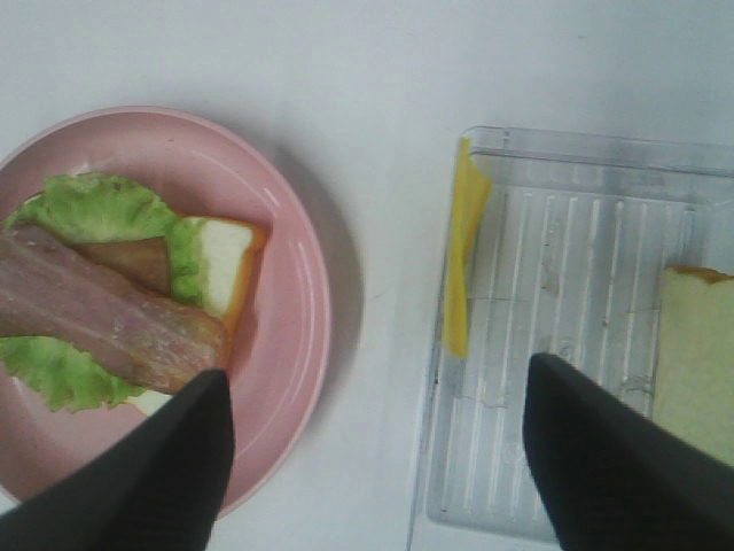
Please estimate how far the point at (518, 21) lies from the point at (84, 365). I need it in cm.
~27.8 cm.
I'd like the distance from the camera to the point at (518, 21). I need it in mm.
~293 mm.
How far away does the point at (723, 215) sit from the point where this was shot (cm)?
~28.0 cm.
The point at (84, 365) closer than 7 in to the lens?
No.
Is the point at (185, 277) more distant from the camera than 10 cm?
Yes.
